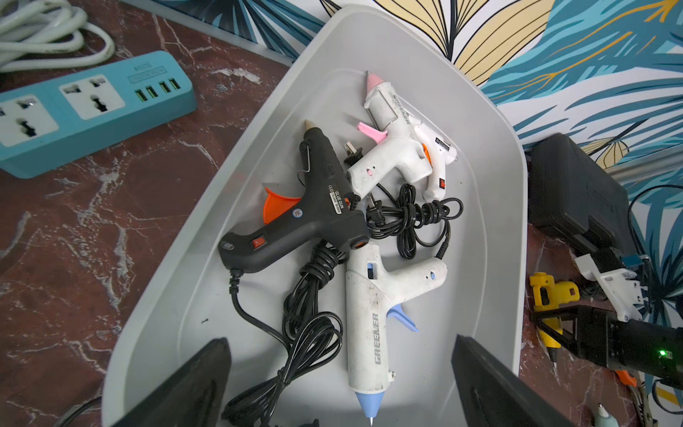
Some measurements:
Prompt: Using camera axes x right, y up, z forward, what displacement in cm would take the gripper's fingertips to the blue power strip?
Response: -21.6, 13.3, 11.2

